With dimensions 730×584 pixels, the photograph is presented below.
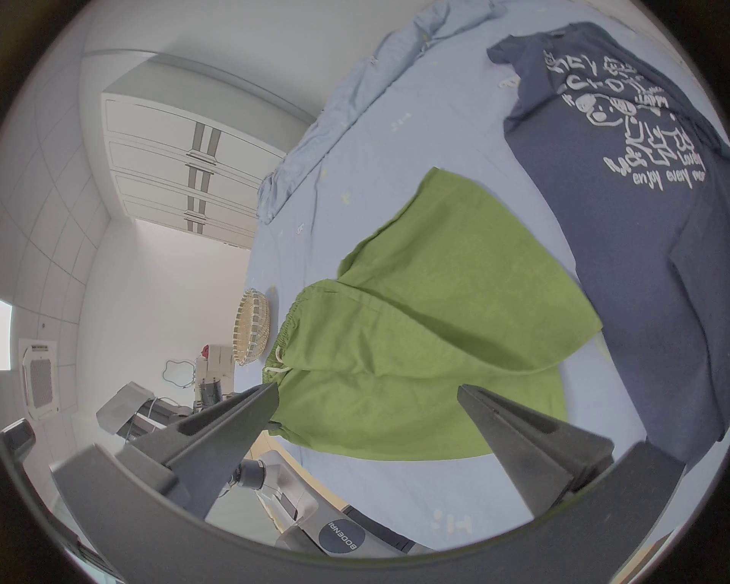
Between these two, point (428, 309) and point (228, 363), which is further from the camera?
point (228, 363)

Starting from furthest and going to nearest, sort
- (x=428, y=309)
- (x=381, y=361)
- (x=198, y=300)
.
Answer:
(x=198, y=300), (x=381, y=361), (x=428, y=309)

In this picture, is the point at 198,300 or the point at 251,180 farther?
the point at 198,300

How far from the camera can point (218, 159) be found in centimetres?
101.3

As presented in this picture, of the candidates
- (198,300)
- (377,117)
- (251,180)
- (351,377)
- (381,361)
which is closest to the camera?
(381,361)

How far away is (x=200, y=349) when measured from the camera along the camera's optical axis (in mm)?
2649

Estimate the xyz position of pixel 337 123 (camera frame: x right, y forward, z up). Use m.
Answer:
(-0.086, 0.513, 0.543)

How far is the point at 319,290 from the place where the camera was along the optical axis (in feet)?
1.104

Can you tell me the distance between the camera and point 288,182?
755mm

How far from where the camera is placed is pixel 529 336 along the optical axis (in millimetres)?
126

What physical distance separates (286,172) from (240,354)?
2.628 ft

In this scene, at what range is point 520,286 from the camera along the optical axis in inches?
5.43

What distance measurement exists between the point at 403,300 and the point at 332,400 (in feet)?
0.623

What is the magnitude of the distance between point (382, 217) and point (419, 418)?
0.902 ft

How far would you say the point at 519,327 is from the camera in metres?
0.134

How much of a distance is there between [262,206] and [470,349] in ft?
4.023

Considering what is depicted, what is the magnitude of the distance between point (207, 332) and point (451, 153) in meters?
3.884

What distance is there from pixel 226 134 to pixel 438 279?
1.499m

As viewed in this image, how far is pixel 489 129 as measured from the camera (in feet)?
0.585

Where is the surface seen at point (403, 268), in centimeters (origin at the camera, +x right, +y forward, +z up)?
(4.7, 22.8, 2.7)

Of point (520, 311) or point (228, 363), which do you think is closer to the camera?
point (520, 311)

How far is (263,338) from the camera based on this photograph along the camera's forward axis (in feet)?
1.780

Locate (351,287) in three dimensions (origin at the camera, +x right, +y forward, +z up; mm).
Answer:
(-18, 271, 7)
